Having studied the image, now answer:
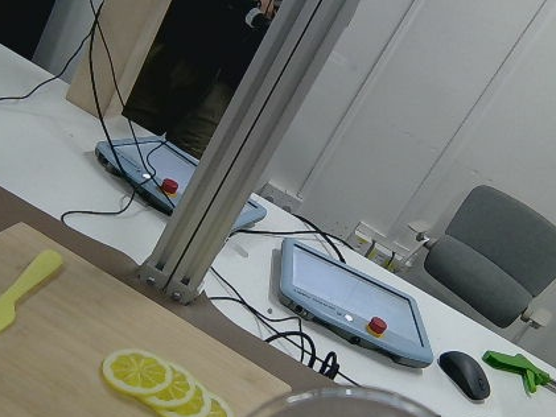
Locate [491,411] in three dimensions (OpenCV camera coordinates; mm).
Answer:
(370, 350, 1051)

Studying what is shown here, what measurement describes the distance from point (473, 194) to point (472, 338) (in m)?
1.148

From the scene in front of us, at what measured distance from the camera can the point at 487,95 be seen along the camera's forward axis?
93.75 inches

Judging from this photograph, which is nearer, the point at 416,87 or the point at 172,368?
the point at 172,368

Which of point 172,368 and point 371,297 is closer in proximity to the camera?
point 172,368

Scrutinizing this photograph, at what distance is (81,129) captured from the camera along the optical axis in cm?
121.0

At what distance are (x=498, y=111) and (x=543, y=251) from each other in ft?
1.899

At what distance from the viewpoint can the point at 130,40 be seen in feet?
4.101

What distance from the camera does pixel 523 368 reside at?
4.067 ft

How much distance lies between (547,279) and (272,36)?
1.970m

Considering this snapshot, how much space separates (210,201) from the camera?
2.064 ft

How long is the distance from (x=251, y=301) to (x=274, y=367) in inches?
12.25

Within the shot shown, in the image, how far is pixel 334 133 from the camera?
2.535 m

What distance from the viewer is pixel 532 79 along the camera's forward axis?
2.343 meters

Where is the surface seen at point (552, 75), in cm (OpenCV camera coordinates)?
(105.2, -50.9, 232.7)

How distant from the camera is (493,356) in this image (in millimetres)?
1210

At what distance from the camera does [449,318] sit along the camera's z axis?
1307 mm

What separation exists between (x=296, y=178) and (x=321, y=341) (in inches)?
66.80

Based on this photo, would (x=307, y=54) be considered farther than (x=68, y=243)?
No

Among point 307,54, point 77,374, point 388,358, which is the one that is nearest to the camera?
point 77,374

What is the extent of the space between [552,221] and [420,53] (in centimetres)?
88.3

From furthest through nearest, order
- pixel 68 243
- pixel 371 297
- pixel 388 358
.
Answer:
pixel 371 297 → pixel 388 358 → pixel 68 243

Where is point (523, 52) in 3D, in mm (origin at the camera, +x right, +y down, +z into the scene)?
(933, -595, 2310)
